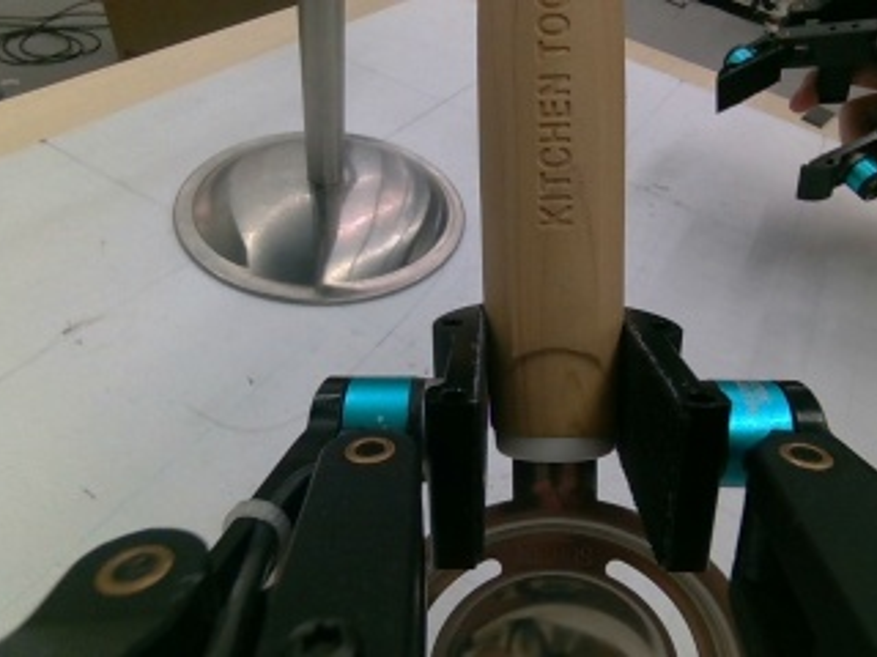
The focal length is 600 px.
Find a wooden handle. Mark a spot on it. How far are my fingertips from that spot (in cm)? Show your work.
Where the fingertips would meet: at (544, 367), depth: about 11.4 cm
Wooden handle: at (552, 94), depth: about 8.7 cm
Ahead = object depth - fingertip depth = 8.7 - 11.4 = -2.7 cm
Right of the fingertips: about -0.1 cm
Down from the fingertips: about -4.2 cm
Distance = sqrt(ahead^2 + right^2 + down^2) = sqrt((-2.7)^2 + (-0.1)^2 + (-4.2)^2) = 5.0 cm
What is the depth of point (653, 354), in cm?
7.9
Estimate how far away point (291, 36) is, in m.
0.449
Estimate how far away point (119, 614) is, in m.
0.049
